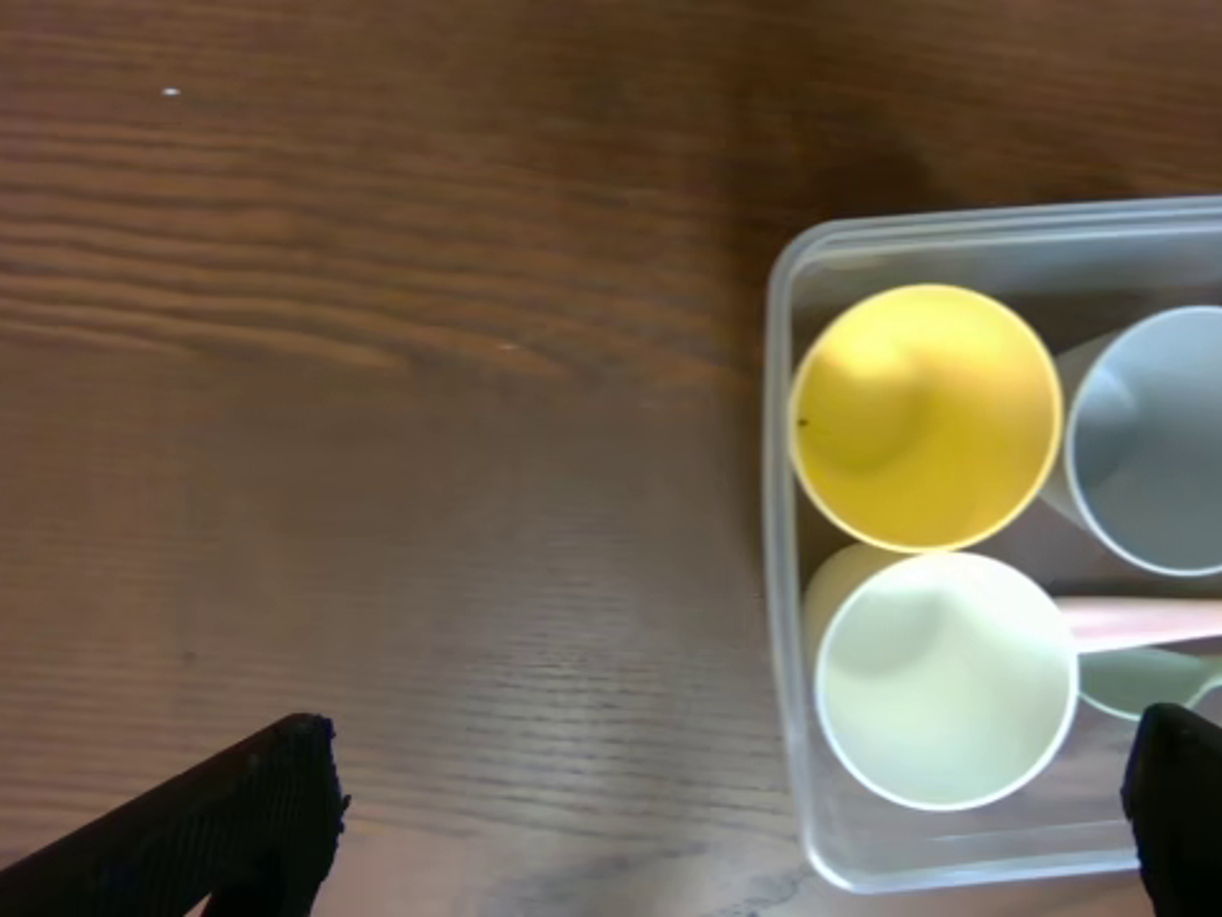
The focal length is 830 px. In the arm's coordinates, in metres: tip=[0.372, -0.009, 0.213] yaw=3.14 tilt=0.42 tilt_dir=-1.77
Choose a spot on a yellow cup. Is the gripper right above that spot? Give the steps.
Yellow cup: pixel (927, 390)
Going straight down, the gripper lands at: (664, 523)
Gap right in the image ≈ 0.095 m
Gap up in the image ≈ 0.050 m
Image right, in the arm's axes = (cos(yaw), sin(yaw)) = (cos(3.14), sin(3.14)) = (-1.000, 0.002)
Image up, in the arm's axes = (-sin(yaw), cos(yaw)) = (-0.002, -1.000)
Move = gap right * image right + gap up * image up = 0.095 * (-1.000, 0.002) + 0.050 * (-0.002, -1.000) = (-0.095, -0.050) m
New position = tip + move = (0.372, -0.009) + (-0.095, -0.050) = (0.277, -0.059) m
Length of the move = sqrt((-0.095)^2 + (-0.050)^2) = 0.107 m
Lined up (within 0.02 m)? 0.107 >= 0.02, so no
